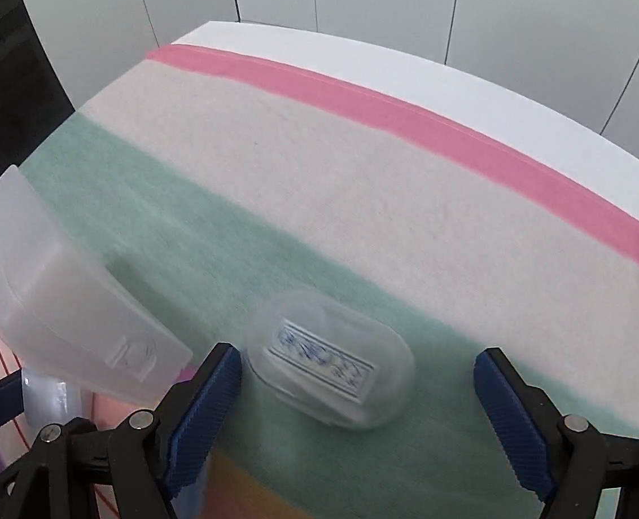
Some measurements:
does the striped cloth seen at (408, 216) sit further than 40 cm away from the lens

No.

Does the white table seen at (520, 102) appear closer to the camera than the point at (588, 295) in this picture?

No.

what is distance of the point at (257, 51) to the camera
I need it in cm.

About 24.1 cm.

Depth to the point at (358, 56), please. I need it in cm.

About 22.3 cm from the camera.

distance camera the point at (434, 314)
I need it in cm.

The camera is 12.5 cm from the point at (434, 314).

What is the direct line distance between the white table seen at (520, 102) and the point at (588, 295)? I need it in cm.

Close to 14.1 cm.

